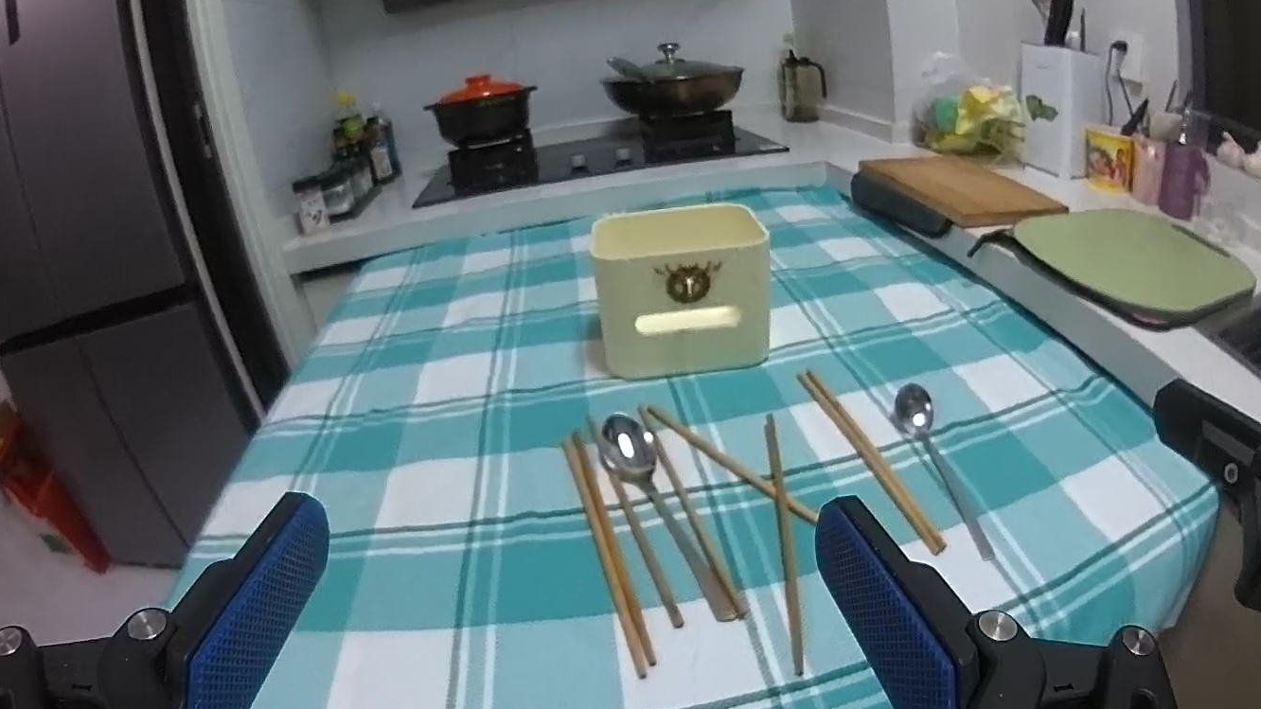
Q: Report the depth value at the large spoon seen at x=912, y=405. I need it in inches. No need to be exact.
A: 16 inches
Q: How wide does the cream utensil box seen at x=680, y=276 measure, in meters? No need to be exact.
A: 0.16 meters
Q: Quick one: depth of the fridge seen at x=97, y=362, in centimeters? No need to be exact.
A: 100 centimeters
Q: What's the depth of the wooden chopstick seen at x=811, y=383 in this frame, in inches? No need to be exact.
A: 19 inches
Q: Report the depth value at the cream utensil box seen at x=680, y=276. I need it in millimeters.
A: 496 millimeters
